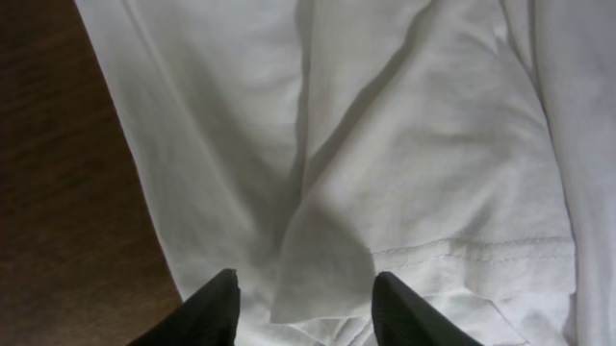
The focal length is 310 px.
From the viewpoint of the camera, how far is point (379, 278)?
0.291ft

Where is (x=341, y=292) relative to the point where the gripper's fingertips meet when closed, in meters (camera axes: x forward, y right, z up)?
(0.007, 0.012, -0.005)

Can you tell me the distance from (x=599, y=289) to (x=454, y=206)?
0.065m

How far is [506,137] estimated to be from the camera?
0.354 ft

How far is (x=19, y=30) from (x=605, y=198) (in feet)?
0.684

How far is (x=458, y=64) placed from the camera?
10.6 cm

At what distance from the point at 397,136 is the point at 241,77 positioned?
58 mm

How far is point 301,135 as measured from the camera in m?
0.108

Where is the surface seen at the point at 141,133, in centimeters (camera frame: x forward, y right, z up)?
(10.6, -5.6, 1.3)

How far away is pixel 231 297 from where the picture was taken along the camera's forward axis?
0.087m

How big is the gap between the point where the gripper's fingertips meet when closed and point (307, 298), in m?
0.011

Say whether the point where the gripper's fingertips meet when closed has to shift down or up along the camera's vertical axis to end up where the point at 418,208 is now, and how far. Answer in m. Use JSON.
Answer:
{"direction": "up", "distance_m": 0.023}

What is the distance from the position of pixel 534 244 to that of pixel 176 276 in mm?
128

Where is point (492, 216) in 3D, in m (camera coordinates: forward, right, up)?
(0.108, 0.065, -0.016)

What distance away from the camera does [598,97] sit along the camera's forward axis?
0.112 m

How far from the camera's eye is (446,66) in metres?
0.106

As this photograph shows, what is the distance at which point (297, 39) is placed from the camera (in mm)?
109

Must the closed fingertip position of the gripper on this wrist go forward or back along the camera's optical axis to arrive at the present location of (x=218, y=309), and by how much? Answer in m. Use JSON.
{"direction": "back", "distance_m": 0.021}

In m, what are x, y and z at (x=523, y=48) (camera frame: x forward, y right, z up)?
(0.110, 0.077, 0.044)

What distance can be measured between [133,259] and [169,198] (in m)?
0.025

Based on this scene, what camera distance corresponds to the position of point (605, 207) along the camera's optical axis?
113 millimetres
